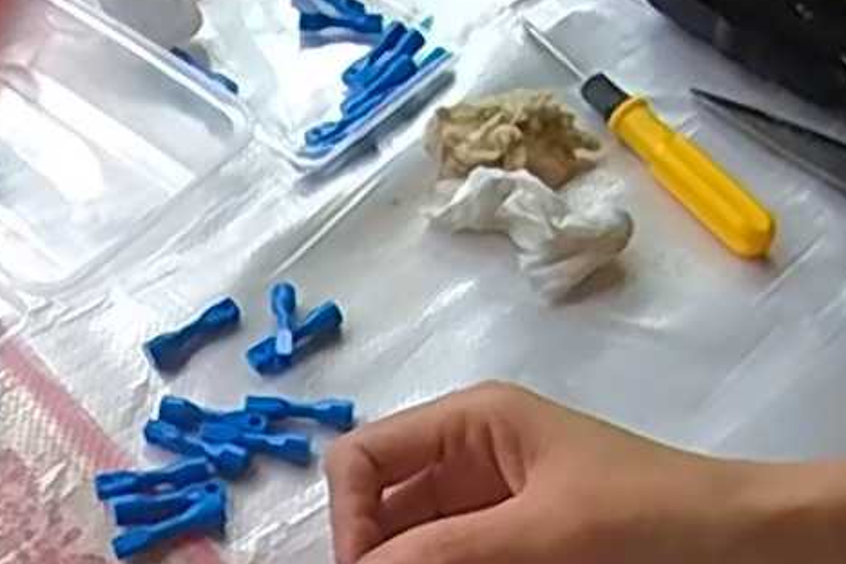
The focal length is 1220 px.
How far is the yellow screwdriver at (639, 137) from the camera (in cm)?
48.1
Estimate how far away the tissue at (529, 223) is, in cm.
45.0
